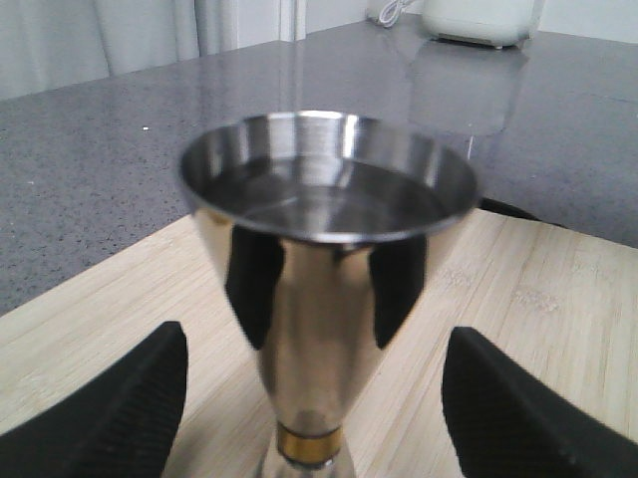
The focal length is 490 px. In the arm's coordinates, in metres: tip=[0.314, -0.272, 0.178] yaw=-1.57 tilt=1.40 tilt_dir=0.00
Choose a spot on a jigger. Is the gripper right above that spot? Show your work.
Jigger: pixel (326, 211)
Spot straight below the gripper: (317, 358)
Offset right in the picture ~ 0.000 m
Offset up in the picture ~ 0.000 m
Picture right, in the arm's axes = (cos(yaw), sin(yaw)) = (cos(-1.57), sin(-1.57)) = (0.001, -1.000)
Picture up, in the arm's axes = (-sin(yaw), cos(yaw)) = (1.000, 0.001)
Move = offset right * picture right + offset up * picture up = 0.000 * (0.001, -1.000) + 0.000 * (1.000, 0.001) = (0.000, 0.000) m
Target = tip + move = (0.314, -0.272) + (0.000, 0.000) = (0.314, -0.272) m
Length of the move = sqrt(0.000**2 + 0.000**2) = 0.000 m
Lined up (within 0.02 m)? 0.000 < 0.02, so yes
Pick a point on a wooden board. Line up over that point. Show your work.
Wooden board: pixel (550, 291)
Spot straight below the gripper: (317, 358)
Offset right in the picture ~ 0.123 m
Offset up in the picture ~ 0.114 m
Picture right, in the arm's axes = (cos(yaw), sin(yaw)) = (cos(-1.57), sin(-1.57)) = (0.001, -1.000)
Picture up, in the arm's axes = (-sin(yaw), cos(yaw)) = (1.000, 0.001)
Move = offset right * picture right + offset up * picture up = 0.123 * (0.001, -1.000) + 0.114 * (1.000, 0.001) = (0.114, -0.123) m
Target = tip + move = (0.314, -0.272) + (0.114, -0.123) = (0.428, -0.395) m
Length of the move = sqrt(0.114**2 + (-0.123)**2) = 0.168 m
Lined up to begin with (within 0.02 m)? 0.168 >= 0.02, so no
